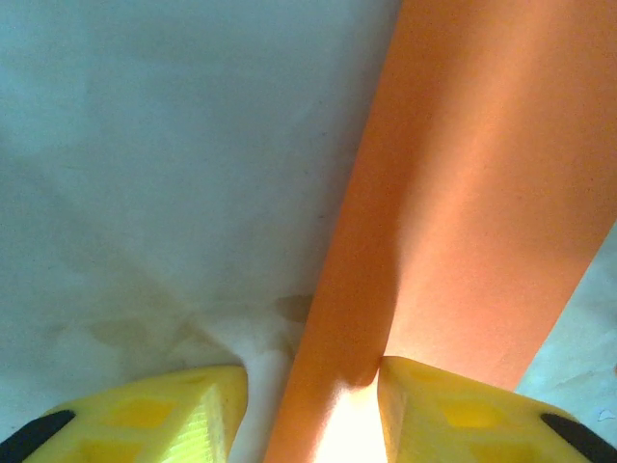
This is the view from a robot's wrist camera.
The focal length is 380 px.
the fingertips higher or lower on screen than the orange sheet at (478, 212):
lower
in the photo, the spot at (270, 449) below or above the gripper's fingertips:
below
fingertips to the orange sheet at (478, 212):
56mm
